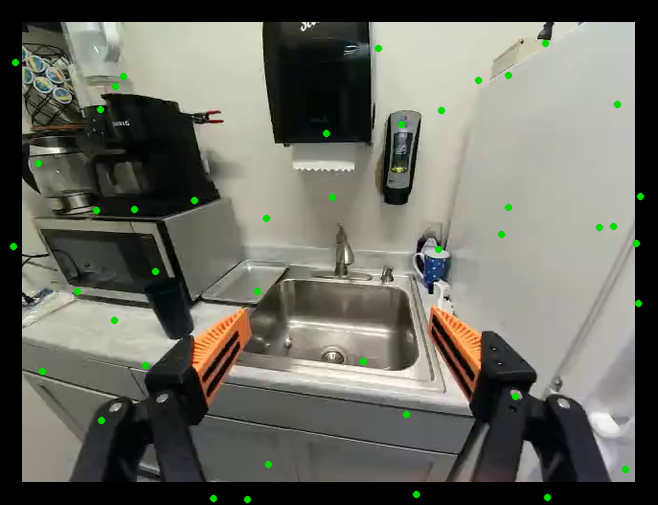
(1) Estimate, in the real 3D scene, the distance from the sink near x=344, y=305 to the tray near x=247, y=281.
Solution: 42.3 centimeters or so.
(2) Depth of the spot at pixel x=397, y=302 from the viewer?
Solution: Roughly 87.2 centimeters.
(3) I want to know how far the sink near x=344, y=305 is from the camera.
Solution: The sink near x=344, y=305 sits about 95.6 centimeters away.
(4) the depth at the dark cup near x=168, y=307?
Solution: About 60.7 centimeters from the camera.
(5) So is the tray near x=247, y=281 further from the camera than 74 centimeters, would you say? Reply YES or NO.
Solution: YES
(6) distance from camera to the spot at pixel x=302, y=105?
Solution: Close to 62.3 centimeters.
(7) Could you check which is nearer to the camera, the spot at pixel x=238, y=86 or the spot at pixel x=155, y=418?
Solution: The spot at pixel x=155, y=418 is closer to the camera.
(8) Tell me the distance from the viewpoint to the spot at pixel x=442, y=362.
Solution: About 57.8 centimeters from the camera.
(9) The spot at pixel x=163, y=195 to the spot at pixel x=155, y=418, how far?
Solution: My estimate is 86.3 centimeters.
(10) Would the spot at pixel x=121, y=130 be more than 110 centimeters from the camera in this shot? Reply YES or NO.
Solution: NO
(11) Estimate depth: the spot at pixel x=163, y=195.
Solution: Around 74.2 centimeters.
